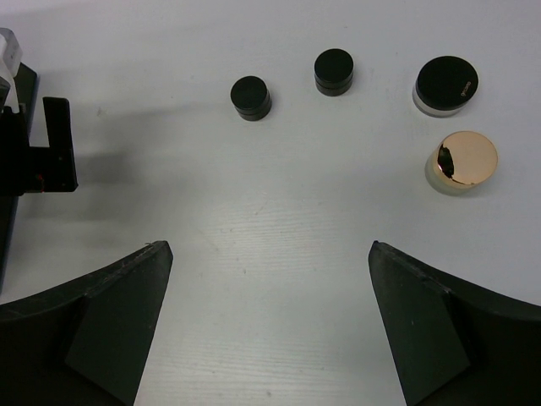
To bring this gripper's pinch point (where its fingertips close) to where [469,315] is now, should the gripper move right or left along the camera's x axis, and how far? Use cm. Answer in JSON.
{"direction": "right", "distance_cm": 4.5}

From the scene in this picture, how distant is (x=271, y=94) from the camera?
421 millimetres

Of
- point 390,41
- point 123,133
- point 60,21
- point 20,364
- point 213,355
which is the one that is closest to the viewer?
point 20,364

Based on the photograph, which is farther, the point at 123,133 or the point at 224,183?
the point at 123,133

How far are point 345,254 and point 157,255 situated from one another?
0.873 ft

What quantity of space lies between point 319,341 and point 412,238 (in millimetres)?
146

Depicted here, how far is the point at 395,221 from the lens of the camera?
0.36 meters

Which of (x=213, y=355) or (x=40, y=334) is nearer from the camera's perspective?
(x=40, y=334)

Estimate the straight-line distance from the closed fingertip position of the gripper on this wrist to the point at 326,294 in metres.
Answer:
0.23

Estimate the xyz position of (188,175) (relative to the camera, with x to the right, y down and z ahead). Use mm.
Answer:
(-99, -33, 419)

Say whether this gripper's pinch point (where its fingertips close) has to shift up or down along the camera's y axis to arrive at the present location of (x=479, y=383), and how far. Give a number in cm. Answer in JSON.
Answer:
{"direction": "down", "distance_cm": 1.8}

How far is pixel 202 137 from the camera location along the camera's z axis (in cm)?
42.7

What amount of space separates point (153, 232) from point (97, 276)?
32.5cm

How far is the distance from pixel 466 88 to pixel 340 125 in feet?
0.45

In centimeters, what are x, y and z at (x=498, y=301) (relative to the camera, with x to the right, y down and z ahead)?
(5.5, 2.4, 7.8)

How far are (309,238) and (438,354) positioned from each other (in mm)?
288

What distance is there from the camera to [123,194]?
16.98 inches

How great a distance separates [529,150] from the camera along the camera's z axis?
0.35 meters

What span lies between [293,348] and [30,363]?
324mm

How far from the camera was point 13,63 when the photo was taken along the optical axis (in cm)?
28.7

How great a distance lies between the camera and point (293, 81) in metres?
0.42

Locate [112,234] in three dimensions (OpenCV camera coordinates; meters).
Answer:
(-0.197, 0.042, 0.422)

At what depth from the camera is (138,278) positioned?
115 mm

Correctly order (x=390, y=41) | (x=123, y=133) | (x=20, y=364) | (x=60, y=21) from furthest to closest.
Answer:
(x=60, y=21) > (x=123, y=133) > (x=390, y=41) > (x=20, y=364)

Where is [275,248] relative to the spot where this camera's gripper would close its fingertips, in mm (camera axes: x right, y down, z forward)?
(9, 32, 231)

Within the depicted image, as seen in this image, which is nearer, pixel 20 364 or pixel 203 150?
pixel 20 364

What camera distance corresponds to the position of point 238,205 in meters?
0.40
